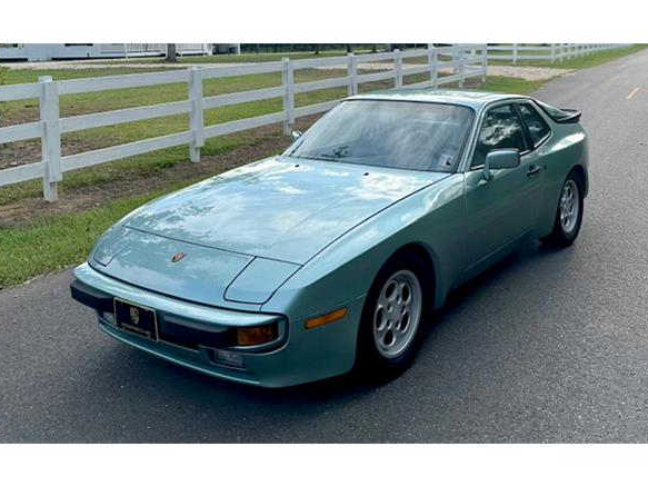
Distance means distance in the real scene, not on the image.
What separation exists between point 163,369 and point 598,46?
50122 millimetres

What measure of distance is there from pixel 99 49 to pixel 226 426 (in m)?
38.5

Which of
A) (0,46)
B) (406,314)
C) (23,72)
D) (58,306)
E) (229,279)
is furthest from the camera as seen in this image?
(23,72)

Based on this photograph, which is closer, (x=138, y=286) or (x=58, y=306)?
(x=138, y=286)

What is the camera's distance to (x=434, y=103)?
16.3 feet

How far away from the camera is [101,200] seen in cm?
764

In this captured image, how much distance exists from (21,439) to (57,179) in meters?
4.96

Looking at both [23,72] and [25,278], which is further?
[23,72]

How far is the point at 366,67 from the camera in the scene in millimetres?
22533

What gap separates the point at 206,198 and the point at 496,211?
1.98m

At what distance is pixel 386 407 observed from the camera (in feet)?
11.3

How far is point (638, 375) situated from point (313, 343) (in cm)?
191

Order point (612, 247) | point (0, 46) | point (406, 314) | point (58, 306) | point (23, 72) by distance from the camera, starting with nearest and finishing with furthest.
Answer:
1. point (406, 314)
2. point (58, 306)
3. point (612, 247)
4. point (0, 46)
5. point (23, 72)

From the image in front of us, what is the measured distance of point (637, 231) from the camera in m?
6.45

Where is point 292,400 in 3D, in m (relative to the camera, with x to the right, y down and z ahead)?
(-0.16, 0.83, 3.53)

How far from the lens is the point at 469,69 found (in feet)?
74.4

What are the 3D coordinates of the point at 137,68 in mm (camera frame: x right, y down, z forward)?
(-7443, -6956, 26853)

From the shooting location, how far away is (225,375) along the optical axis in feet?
10.7

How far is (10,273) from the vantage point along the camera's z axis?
5.37 meters

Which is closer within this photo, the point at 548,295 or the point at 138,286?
the point at 138,286

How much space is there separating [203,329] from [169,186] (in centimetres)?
547

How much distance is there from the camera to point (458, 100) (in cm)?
498

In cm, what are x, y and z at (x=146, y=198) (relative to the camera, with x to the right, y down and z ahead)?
(-201, -50, 760)
